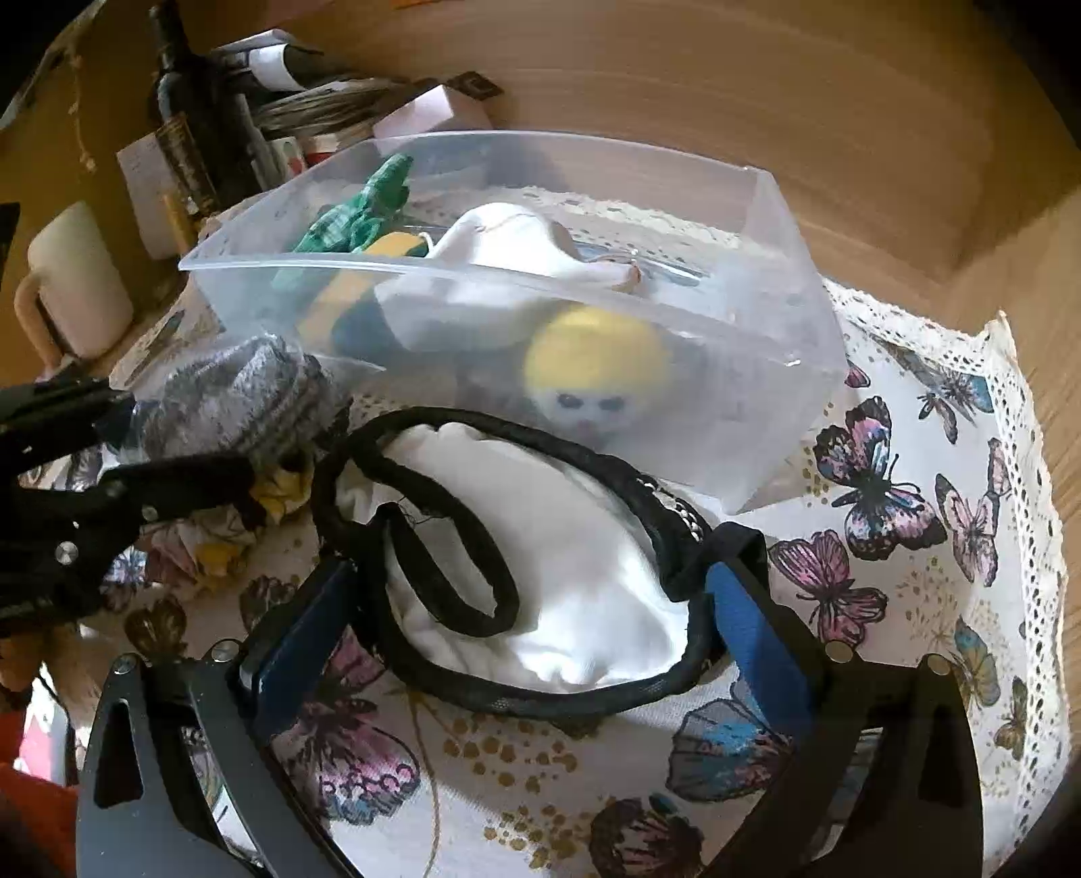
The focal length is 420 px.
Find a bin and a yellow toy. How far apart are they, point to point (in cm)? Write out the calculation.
Bin: at (777, 379), depth ≈ 8.7 cm
Yellow toy: at (595, 358), depth ≈ 10.9 cm
Difference across the image ≈ 4.3 cm
Depth difference = 10.9 - 8.7 = 2.2 cm
Total distance = sqrt(difference across the image^2 + depth difference^2) = sqrt(4.3^2 + 2.2^2) = 4.8 cm
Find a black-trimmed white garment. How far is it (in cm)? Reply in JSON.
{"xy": [541, 608], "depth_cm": 10.6}
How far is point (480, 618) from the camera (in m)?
0.102
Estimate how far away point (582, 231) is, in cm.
24.6
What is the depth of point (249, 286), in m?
0.130
